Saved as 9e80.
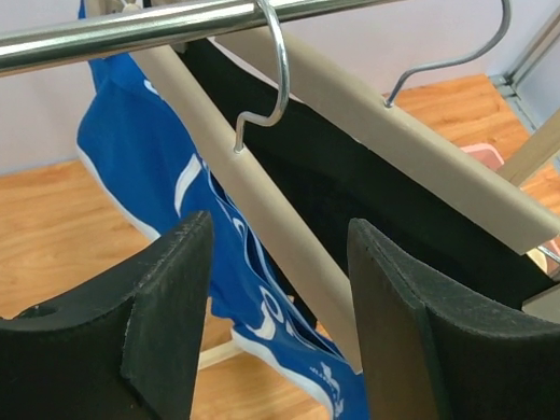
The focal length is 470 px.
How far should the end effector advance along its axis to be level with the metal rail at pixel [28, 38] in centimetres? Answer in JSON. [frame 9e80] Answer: {"answer_cm": 0.8}
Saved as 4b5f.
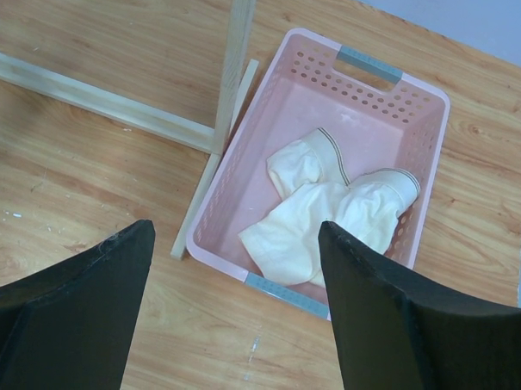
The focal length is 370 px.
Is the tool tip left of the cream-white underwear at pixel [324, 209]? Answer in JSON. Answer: {"answer": true}
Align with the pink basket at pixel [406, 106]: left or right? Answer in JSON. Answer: {"answer": "right"}
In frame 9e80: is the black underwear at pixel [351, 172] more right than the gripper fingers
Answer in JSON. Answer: {"answer": true}
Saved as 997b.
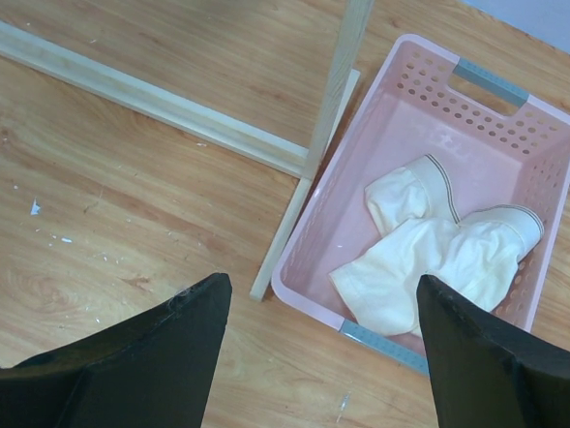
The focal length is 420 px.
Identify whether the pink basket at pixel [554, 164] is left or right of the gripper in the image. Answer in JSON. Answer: {"answer": "right"}
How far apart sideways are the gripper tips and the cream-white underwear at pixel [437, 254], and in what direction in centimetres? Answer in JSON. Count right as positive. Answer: {"right_cm": 9.3}
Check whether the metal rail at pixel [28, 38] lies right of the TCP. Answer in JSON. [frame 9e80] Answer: {"answer": false}
